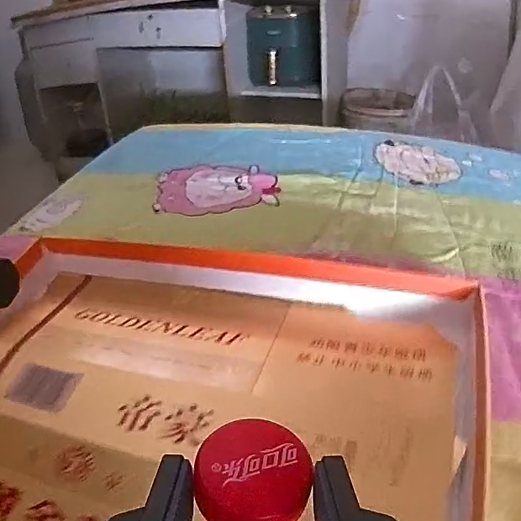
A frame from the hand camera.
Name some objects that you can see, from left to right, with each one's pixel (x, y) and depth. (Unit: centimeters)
- trash bucket: [379, 109]; 163.3 cm
- white plastic bag: [423, 119]; 112.5 cm

